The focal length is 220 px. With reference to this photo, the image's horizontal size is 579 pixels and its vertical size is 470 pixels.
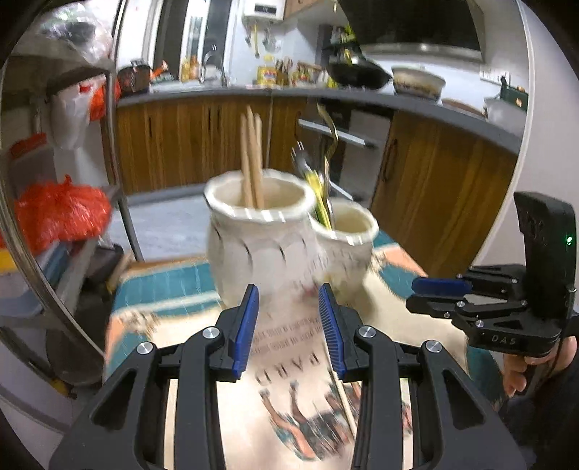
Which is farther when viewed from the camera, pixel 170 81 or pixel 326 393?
pixel 170 81

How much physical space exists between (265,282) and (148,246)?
3.824 ft

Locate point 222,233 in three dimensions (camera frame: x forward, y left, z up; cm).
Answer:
(15.3, 4.5, 0.2)

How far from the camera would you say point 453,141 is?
1.333 feet

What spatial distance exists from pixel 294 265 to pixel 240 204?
7.7cm

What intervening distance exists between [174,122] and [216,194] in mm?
1407

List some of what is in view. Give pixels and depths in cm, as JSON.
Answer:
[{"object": "taller jar", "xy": [259, 239], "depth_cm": 14.8}, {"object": "loose chopstick", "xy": [344, 401], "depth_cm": 15.2}, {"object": "shorter jar", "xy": [344, 246], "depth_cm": 19.4}]

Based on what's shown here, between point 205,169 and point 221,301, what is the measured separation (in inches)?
56.76

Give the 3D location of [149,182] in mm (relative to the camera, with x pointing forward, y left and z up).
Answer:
(1329, 971, 384)

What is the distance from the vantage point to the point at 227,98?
48.64 inches

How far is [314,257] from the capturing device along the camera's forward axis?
0.188 metres

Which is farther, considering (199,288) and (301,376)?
(199,288)

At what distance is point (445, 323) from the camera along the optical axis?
0.734ft

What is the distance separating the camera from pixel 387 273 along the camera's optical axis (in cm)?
29.9

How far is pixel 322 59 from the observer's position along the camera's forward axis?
4.788ft

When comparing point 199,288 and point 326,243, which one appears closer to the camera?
point 326,243

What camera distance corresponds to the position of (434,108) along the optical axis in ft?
1.313

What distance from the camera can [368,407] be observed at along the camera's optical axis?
4.5cm
